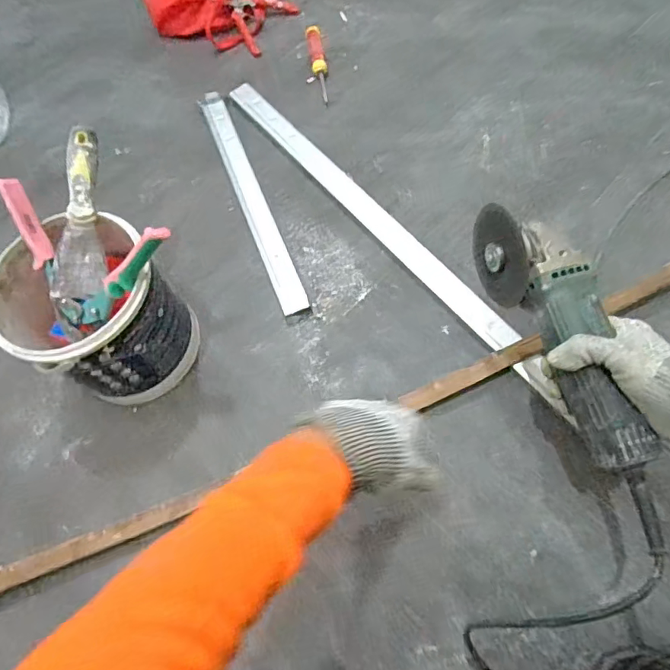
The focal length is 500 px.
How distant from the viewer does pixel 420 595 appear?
1.874ft

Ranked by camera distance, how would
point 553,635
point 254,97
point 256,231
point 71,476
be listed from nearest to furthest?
point 553,635, point 71,476, point 256,231, point 254,97

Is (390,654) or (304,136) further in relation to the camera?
(304,136)

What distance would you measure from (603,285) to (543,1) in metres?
0.671

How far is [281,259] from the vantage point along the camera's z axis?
732mm

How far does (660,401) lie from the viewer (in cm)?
40.1

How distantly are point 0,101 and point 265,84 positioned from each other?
0.487 metres

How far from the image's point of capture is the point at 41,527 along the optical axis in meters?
0.635

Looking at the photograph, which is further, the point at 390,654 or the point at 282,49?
the point at 282,49

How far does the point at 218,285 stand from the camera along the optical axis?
2.403 ft

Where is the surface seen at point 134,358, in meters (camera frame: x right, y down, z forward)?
(-0.234, 0.027, 0.582)

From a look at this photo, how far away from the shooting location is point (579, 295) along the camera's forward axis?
1.510 ft

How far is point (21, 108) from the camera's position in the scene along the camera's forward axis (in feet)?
2.971

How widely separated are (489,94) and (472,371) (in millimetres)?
537

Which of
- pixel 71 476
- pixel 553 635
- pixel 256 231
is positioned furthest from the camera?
pixel 256 231

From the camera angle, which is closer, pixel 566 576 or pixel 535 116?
pixel 566 576

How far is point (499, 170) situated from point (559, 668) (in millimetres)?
673

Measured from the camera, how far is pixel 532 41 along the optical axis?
935 millimetres

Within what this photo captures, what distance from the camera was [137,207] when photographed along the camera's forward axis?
31.81 inches

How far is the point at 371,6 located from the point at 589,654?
1.134 m

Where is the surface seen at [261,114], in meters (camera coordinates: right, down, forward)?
(-0.124, -0.373, 0.845)

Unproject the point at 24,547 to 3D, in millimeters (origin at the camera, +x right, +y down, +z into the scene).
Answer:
(-391, 267, 629)

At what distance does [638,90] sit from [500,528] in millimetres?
745
